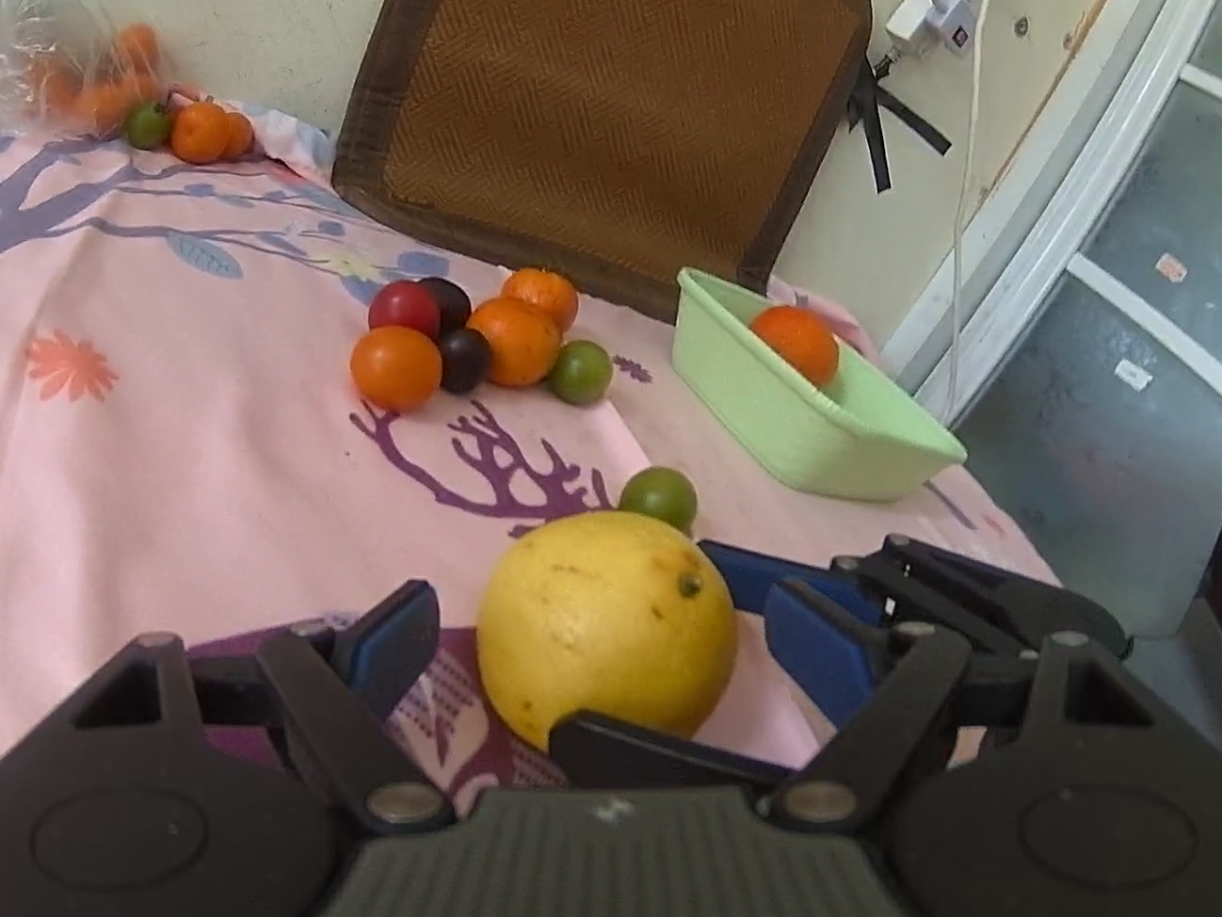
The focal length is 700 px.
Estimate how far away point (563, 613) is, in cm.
14.2
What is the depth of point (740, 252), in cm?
60.8
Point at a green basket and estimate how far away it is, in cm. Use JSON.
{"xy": [794, 423], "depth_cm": 34.2}
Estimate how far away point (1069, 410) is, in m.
0.610
